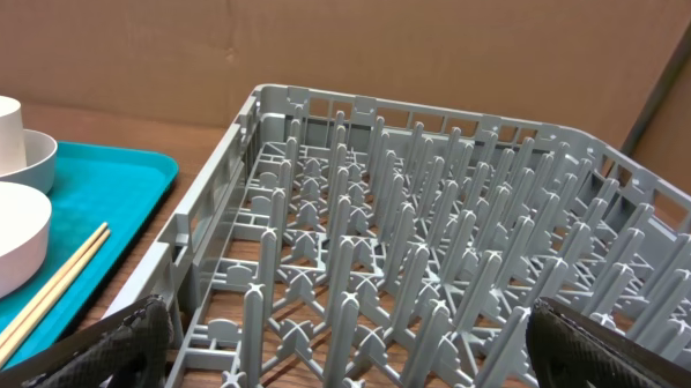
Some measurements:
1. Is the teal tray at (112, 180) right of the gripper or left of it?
left
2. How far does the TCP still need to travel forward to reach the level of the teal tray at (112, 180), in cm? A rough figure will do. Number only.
32
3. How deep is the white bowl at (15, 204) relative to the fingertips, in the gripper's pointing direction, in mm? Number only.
202
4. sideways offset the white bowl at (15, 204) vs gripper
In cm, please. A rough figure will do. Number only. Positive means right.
-28
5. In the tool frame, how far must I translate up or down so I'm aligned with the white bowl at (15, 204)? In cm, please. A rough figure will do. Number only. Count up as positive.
-8
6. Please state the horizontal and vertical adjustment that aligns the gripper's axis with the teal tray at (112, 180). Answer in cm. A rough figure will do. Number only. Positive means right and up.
[-27, -11]
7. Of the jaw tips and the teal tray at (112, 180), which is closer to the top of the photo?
the teal tray at (112, 180)
